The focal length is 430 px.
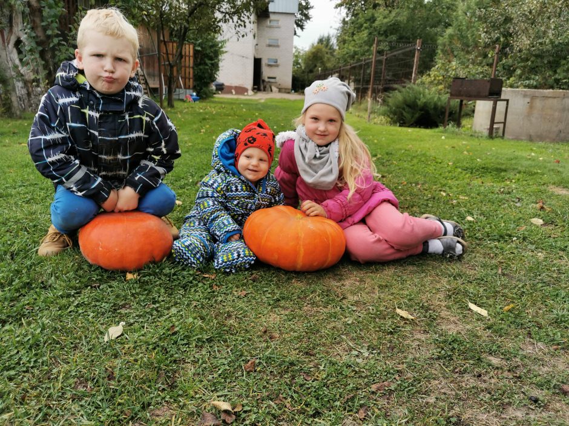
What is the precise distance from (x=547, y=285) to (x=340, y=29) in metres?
47.9

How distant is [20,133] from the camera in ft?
25.5

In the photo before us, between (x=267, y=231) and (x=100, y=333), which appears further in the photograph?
(x=267, y=231)

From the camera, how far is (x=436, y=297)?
278cm

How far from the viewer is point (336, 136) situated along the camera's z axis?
3.40 metres

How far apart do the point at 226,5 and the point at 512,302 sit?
56.4 ft

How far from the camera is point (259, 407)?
1.80 metres

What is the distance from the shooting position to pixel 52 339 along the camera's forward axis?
2148mm

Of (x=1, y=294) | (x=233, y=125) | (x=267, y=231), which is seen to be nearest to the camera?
(x=1, y=294)

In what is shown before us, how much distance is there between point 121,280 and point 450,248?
2.40m

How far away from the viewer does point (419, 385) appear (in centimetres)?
197

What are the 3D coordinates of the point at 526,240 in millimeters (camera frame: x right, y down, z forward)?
(2095, 236, 3746)

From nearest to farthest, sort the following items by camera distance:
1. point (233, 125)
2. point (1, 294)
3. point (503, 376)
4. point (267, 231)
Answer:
point (503, 376)
point (1, 294)
point (267, 231)
point (233, 125)

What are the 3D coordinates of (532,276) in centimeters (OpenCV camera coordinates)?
(178, 45, 309)

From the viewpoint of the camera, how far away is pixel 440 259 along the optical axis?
11.0ft

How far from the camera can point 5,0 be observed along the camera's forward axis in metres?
8.55

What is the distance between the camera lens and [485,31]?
14.9 metres

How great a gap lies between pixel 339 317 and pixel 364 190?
1173 mm

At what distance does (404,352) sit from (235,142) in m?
2.06

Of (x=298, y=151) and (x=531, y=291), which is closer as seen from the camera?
(x=531, y=291)

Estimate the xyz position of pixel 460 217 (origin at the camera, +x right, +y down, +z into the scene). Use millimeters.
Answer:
(1744, 42, 4289)

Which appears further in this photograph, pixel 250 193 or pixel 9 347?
pixel 250 193

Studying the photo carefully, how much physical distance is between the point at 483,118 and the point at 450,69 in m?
6.39
